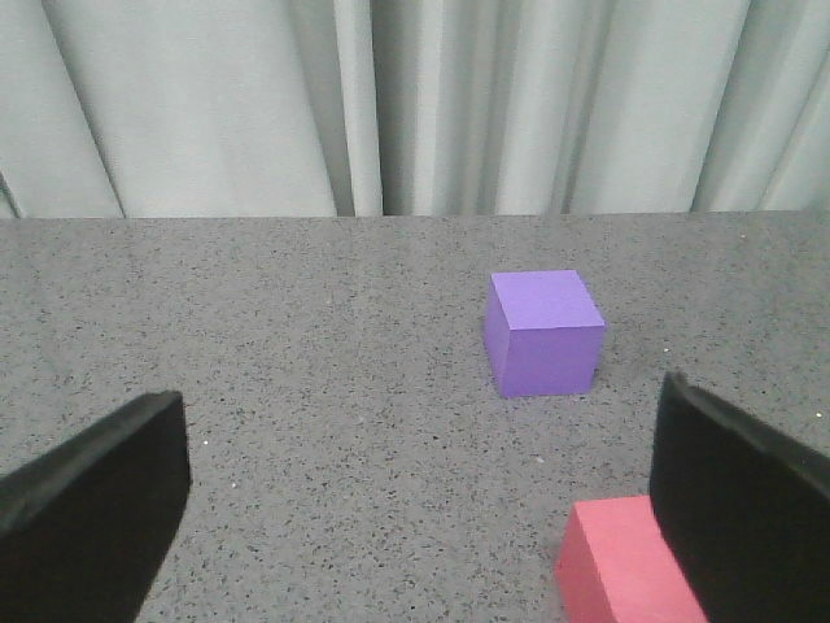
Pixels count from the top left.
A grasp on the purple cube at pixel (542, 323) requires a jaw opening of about 3.3 inches.
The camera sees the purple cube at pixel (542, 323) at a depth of 15.4 inches.
